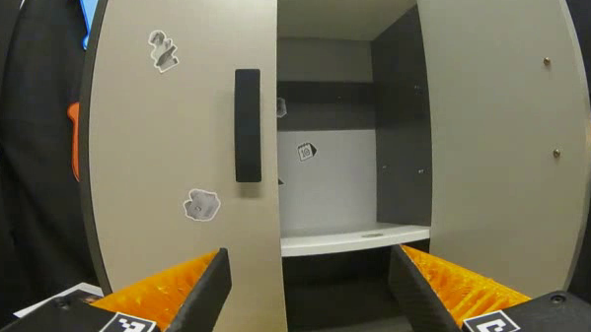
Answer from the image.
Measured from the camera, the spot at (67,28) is 0.629 m away.
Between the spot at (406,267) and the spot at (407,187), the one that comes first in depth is the spot at (406,267).
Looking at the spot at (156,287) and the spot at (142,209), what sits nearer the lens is the spot at (156,287).
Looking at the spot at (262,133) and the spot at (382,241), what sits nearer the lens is the spot at (262,133).
